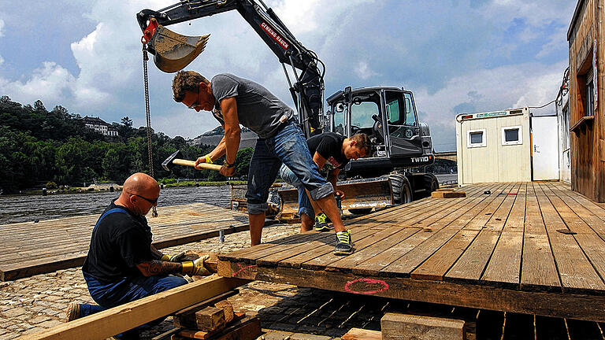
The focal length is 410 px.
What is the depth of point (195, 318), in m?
2.393
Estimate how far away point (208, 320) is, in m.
2.322
